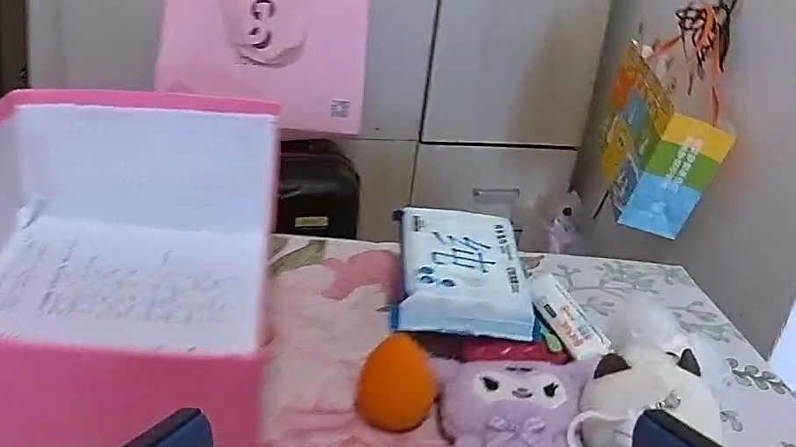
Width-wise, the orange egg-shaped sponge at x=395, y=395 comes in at 5 centimetres.
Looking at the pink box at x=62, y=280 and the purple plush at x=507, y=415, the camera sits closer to the purple plush.
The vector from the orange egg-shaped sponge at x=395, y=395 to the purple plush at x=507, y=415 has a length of 6 centimetres.
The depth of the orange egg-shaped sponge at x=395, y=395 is 33 centimetres.
